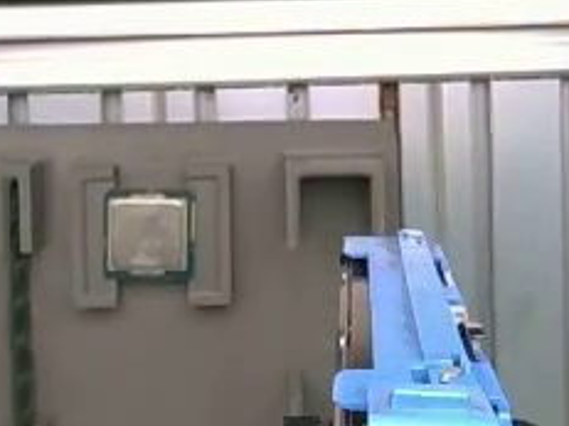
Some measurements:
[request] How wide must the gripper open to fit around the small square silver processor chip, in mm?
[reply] 34 mm
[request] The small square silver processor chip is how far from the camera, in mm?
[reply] 401 mm
